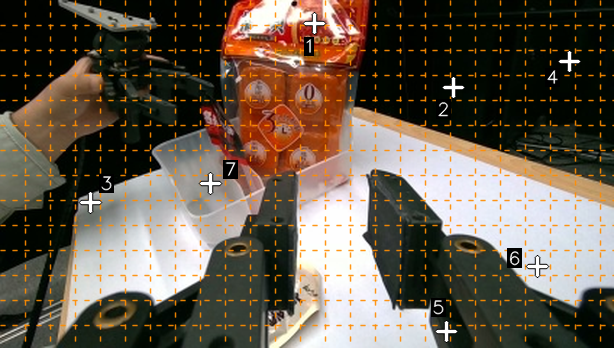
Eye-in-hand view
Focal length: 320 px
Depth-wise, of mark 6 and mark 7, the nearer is mark 6.
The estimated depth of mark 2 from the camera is 154.2 cm.
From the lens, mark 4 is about 167.6 cm away.
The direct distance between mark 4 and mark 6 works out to 197.3 cm.
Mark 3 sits 49.3 cm from the camera.
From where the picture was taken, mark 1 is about 38.5 cm away.
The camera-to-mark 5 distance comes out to 6.7 cm.
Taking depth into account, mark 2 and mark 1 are 138.1 cm apart.
